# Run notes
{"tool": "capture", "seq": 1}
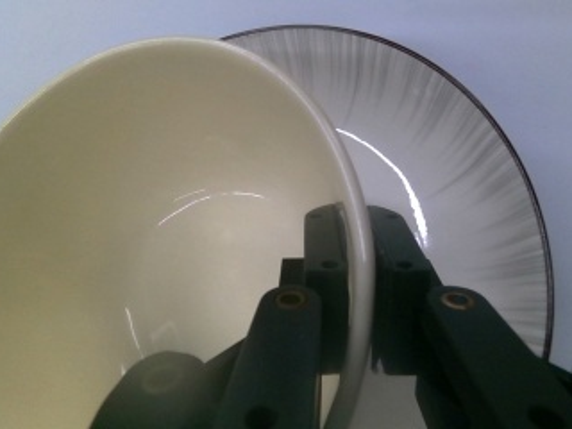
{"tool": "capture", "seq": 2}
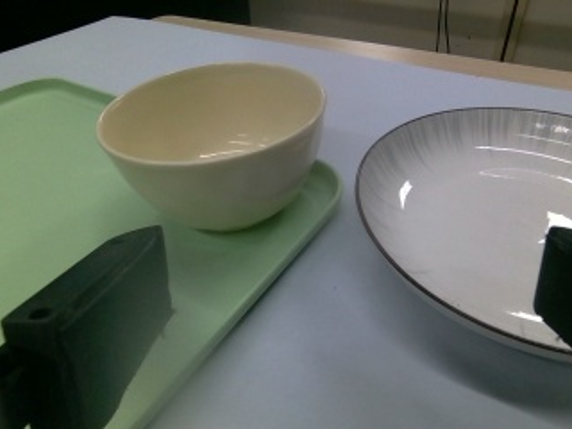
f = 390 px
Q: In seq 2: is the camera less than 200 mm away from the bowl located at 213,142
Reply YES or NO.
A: NO
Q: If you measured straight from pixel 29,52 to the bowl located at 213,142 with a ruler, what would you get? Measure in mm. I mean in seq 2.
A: 408 mm
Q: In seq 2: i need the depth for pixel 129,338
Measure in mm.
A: 74 mm
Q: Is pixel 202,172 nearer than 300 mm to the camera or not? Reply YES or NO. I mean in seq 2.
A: YES
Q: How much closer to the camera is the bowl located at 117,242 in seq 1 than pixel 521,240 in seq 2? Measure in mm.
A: 63 mm
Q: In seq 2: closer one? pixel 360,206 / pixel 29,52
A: pixel 360,206
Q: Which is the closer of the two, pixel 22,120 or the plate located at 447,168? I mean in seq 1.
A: pixel 22,120
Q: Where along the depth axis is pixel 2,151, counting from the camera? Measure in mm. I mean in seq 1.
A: 99 mm
